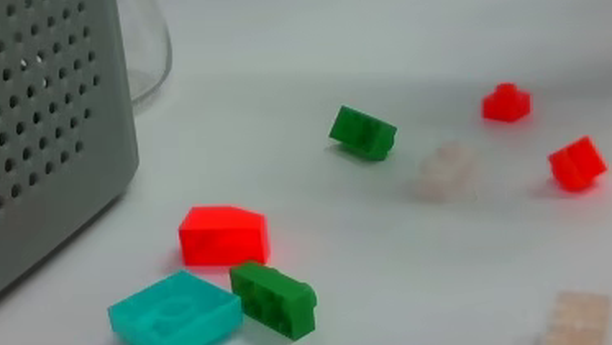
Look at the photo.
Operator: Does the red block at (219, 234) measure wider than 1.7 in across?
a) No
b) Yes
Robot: a)
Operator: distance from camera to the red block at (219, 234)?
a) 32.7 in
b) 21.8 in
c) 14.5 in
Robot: c)
